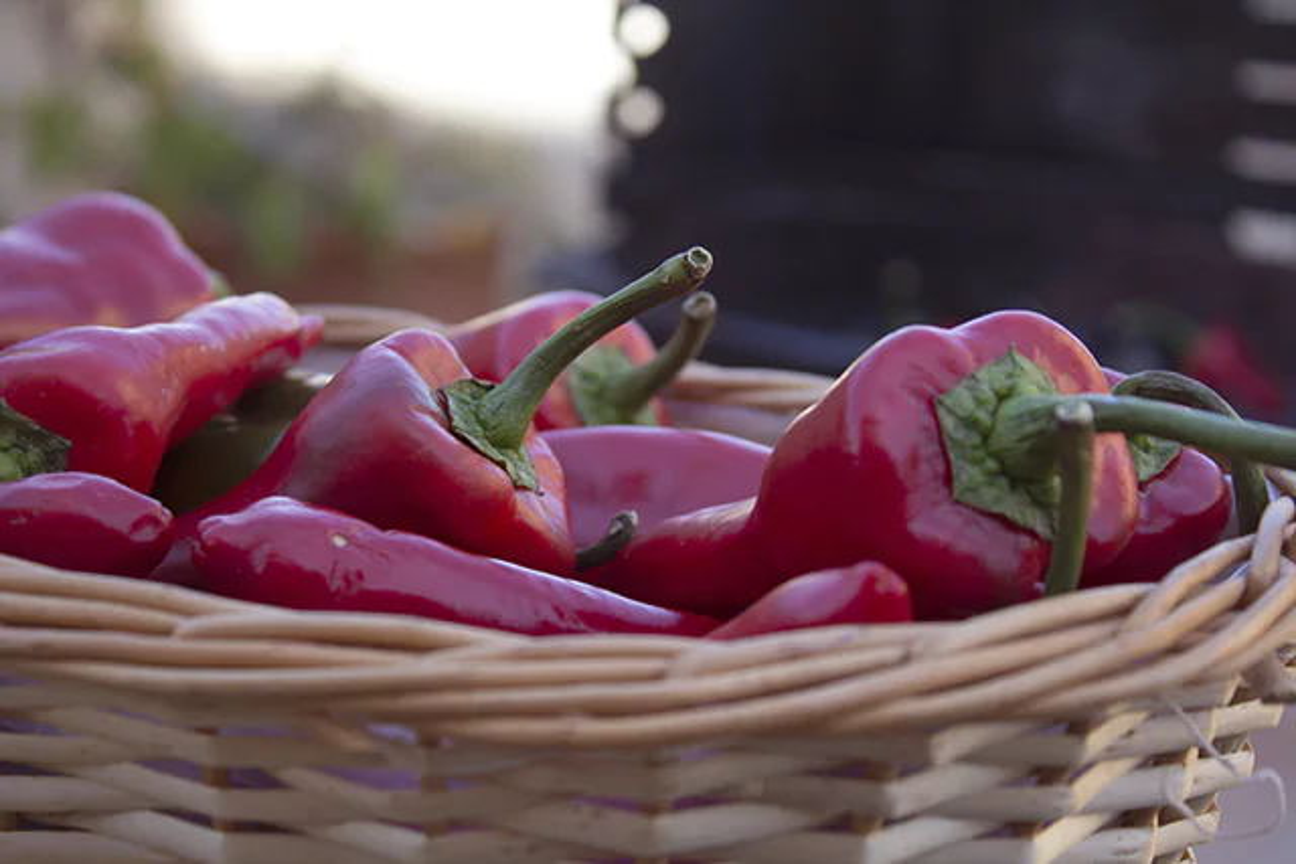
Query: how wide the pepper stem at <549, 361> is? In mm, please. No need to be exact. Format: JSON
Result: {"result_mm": 8}
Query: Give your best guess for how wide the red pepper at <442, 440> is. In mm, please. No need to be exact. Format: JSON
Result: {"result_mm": 56}
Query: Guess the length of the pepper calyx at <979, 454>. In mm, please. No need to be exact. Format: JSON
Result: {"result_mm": 36}
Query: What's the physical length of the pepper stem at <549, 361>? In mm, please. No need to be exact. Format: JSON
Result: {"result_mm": 73}
